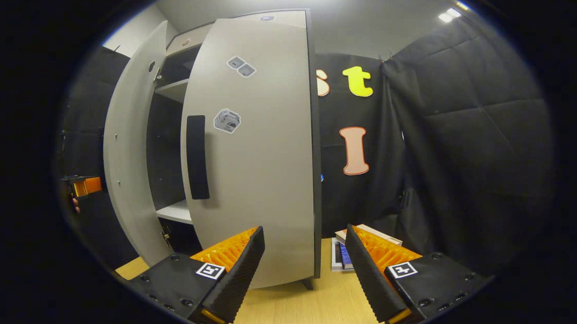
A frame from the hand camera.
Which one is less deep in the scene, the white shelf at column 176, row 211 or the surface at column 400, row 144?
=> the white shelf at column 176, row 211
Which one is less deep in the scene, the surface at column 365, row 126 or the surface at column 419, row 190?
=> the surface at column 419, row 190
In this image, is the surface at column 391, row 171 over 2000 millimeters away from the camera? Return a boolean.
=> false
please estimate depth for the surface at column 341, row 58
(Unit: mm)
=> 960 millimeters
